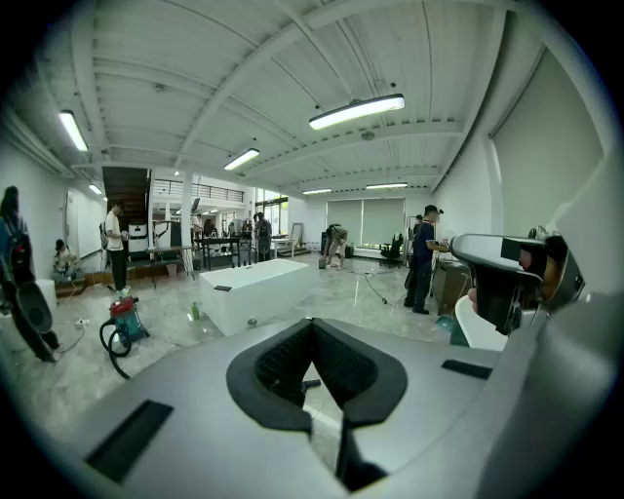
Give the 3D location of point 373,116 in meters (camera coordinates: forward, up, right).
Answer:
(1.659, 1.911, 0.931)

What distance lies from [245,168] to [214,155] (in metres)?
1.018

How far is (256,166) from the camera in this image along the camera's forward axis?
353.5 centimetres

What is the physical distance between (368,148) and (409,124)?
1059 mm

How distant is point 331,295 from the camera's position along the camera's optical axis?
2527 mm

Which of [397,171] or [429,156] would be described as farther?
[397,171]

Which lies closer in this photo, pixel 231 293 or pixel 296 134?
pixel 231 293

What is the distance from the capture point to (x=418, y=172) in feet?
10.319

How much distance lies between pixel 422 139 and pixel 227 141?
3.677 meters

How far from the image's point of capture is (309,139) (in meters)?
2.451

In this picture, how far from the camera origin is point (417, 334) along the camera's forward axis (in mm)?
1357

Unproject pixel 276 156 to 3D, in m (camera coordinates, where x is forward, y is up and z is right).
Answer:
(3.114, 2.102, -0.806)

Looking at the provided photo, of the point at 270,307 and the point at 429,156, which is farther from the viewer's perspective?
the point at 429,156

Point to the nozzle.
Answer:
(310, 383)

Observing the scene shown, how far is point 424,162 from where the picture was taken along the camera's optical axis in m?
2.738

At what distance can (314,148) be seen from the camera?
2594 millimetres

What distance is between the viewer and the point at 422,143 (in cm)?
206.3

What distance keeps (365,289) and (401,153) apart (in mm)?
3027
